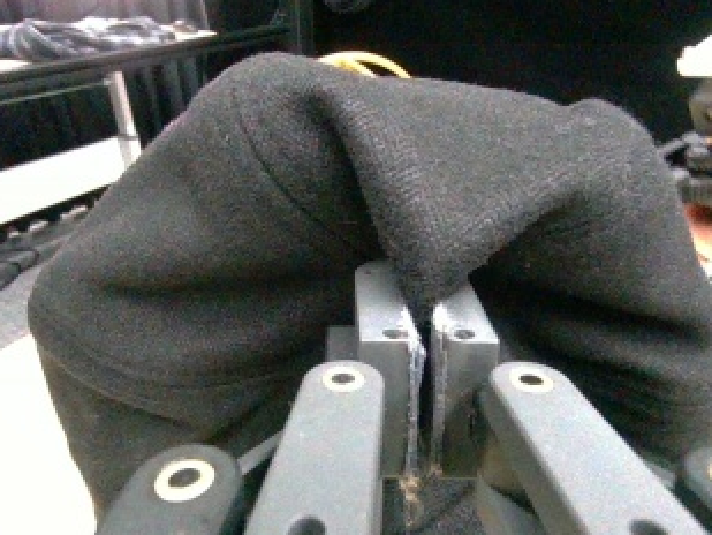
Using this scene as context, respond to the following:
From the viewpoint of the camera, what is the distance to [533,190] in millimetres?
86

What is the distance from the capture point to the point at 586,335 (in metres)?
0.105

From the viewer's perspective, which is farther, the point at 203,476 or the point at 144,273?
the point at 144,273

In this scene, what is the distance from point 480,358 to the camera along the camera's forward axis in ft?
0.262

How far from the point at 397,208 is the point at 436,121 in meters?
0.020

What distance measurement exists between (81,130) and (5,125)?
256 mm

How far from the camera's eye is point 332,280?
114 mm

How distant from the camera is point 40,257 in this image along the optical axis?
6.080 feet

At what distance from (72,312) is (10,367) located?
0.433 meters

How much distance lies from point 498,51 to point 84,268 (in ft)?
4.616

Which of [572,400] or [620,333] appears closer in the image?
[572,400]

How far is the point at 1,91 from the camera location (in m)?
0.968

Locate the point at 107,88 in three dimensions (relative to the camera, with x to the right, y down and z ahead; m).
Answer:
(-0.932, -0.671, 1.866)

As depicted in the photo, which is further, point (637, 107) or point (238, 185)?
point (637, 107)

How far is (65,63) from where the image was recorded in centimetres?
103.4

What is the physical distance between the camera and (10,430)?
39.0cm

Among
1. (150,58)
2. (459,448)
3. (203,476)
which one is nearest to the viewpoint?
(203,476)

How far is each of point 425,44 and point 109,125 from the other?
4.169ft

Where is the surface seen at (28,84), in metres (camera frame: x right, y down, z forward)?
(-0.655, -0.368, 0.996)

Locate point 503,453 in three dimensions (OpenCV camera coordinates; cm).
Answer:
(2.0, 2.6, 6.8)

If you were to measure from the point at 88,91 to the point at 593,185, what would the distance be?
2.107 meters

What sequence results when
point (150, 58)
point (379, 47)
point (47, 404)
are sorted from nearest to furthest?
point (47, 404), point (150, 58), point (379, 47)

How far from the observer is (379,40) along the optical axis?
4.893 feet
